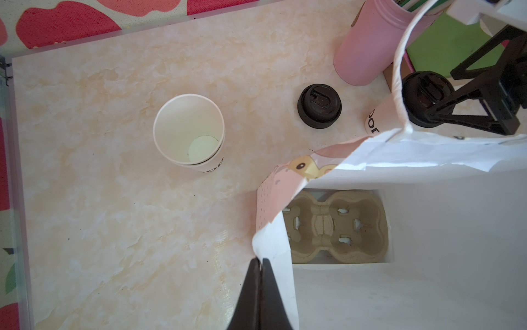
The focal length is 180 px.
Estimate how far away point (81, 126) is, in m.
0.35
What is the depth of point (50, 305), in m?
0.28
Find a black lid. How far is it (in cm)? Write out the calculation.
Position in the image: (319, 107)
Opposite edges: (303, 121), (334, 90)
Size in pixels = sqrt((334 - 303)^2 + (121 - 90)^2) = 44 px
True size ≈ 8.6 cm
Depth = focal length * true size / size in pixels = 180 * 8.6 / 44 = 35.2 cm
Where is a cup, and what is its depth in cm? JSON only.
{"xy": [189, 124], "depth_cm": 29.2}
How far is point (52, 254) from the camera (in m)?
0.30
